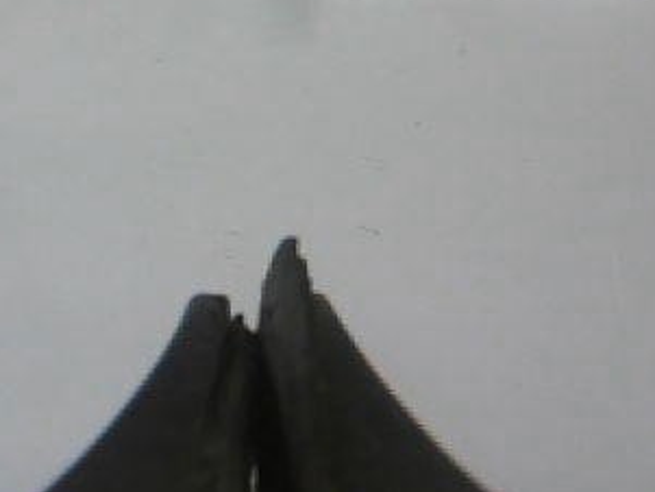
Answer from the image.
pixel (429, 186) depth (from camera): 37 cm
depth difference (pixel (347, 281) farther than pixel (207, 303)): 25 cm
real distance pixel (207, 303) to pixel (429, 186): 25 cm
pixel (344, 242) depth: 37 cm
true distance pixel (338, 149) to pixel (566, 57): 8 cm
